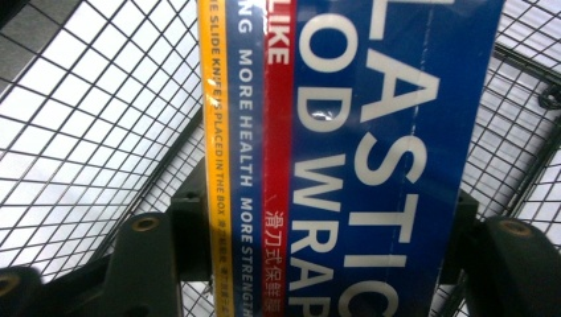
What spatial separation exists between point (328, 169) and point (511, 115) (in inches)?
7.74

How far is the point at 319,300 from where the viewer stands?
6.2 centimetres

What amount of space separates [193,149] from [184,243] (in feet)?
0.49

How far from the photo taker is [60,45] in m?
0.23

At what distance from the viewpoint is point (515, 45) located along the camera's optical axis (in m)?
0.19

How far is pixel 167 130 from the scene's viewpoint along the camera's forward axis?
0.20 meters

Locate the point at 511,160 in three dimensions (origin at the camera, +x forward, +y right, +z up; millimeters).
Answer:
(180, 146, -1)

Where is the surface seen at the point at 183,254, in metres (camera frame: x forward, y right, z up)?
(0.062, -0.021, -0.021)

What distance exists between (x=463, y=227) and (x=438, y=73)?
0.117 feet

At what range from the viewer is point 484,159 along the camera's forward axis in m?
0.18

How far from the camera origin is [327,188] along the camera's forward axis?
0.174 feet

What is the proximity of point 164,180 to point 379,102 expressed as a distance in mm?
184

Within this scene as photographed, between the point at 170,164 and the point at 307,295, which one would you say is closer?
the point at 307,295

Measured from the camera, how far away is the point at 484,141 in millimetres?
185

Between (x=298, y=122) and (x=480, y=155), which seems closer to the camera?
(x=298, y=122)

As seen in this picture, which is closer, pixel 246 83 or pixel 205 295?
pixel 246 83

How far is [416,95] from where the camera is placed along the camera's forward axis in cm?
4.8

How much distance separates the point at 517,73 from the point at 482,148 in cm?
5.6

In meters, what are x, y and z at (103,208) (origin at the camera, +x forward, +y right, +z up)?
(0.199, -0.123, -0.035)

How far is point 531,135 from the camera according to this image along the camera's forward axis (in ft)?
0.59
